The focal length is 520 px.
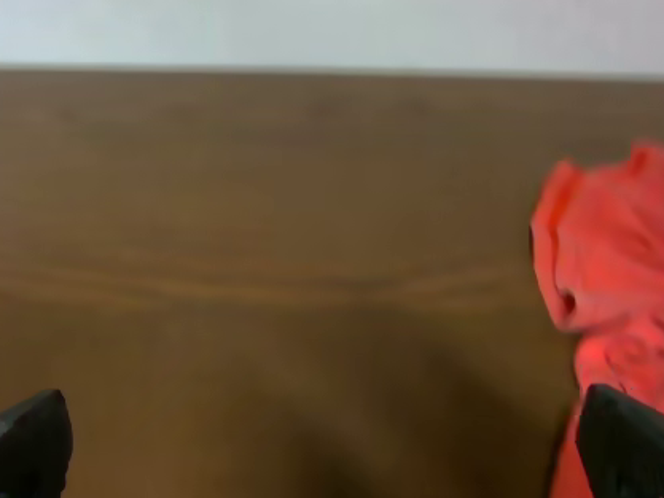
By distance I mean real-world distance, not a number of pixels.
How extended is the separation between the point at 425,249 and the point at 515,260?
60 mm

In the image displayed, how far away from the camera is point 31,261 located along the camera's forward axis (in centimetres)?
33.7

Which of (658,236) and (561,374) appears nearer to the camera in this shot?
(561,374)

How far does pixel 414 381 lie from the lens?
0.282 meters

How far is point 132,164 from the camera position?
0.423 metres

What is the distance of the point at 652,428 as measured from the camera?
0.255 feet

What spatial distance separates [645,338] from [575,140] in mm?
234

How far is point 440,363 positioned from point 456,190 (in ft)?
0.549

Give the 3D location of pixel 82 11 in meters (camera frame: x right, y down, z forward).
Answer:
(-0.257, -0.244, 0.518)

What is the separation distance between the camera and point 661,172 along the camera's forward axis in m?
0.414

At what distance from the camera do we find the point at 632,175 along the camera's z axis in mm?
419

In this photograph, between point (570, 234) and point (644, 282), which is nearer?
point (644, 282)

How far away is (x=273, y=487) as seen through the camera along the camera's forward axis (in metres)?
0.238

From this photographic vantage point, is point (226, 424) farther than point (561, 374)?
No

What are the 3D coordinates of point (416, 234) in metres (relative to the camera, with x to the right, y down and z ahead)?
(0.060, -0.010, 0.369)

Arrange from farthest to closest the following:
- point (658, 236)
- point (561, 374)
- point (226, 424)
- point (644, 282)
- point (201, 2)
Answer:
point (201, 2) > point (658, 236) > point (644, 282) > point (561, 374) > point (226, 424)

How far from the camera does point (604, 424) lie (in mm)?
90

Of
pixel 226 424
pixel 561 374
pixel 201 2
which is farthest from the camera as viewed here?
pixel 201 2

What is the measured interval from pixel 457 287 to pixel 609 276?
10.0cm

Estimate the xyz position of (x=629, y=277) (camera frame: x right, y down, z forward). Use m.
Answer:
(0.192, 0.018, 0.337)

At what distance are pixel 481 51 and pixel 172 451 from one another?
0.491 metres

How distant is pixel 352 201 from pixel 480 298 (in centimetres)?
12.3

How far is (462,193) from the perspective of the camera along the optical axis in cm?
40.8
